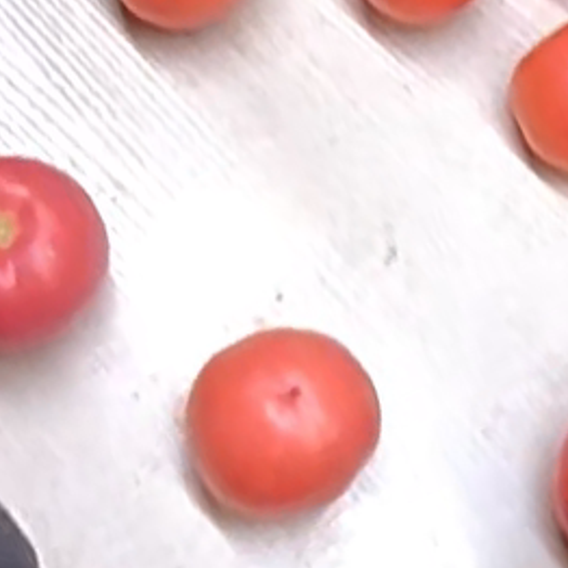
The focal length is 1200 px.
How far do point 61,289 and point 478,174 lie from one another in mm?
187

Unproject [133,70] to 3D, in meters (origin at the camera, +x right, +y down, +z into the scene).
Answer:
(-0.066, -0.094, 0.524)

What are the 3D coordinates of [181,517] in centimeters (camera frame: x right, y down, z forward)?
(-4.1, 9.2, 47.2)

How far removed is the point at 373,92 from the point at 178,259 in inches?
4.48

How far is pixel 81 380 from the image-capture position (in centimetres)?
48.3

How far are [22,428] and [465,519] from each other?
0.179m

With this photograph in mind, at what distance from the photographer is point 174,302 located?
501 mm

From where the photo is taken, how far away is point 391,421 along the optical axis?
485 mm

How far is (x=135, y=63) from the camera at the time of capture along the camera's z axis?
1.722 ft

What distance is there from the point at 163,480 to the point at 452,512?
0.375ft

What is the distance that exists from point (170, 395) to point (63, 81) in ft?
0.486

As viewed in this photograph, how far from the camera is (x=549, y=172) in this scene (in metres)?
0.521

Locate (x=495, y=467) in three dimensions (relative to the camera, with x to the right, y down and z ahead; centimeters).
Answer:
(8.4, 7.3, 48.6)

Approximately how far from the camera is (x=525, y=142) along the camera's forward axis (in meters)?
0.518

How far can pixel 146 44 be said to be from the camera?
52.6 cm

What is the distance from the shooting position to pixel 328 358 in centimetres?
44.1

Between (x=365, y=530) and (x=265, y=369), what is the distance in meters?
0.086

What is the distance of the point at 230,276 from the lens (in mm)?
503
